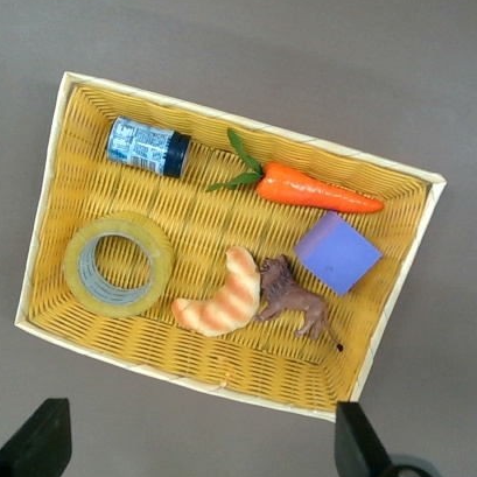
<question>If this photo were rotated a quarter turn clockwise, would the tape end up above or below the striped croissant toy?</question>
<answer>above</answer>
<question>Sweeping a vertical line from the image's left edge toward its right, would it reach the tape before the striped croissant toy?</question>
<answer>yes</answer>
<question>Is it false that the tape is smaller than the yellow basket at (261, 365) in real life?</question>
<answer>no</answer>
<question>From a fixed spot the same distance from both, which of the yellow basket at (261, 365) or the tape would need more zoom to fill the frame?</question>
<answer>the tape</answer>
